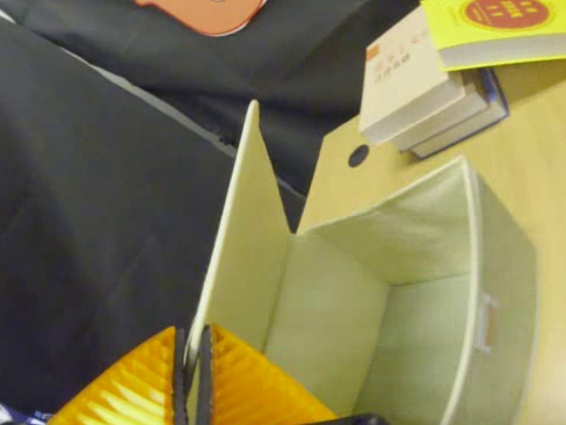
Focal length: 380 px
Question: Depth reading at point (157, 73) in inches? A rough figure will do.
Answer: 37 in

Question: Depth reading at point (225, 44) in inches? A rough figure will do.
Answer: 33 in

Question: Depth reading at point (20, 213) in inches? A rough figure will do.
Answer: 32 in

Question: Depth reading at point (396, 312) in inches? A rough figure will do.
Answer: 17 in

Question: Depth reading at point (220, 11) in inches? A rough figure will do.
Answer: 30 in

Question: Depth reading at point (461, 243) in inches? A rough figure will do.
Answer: 13 in

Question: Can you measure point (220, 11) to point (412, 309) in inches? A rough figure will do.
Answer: 31 in

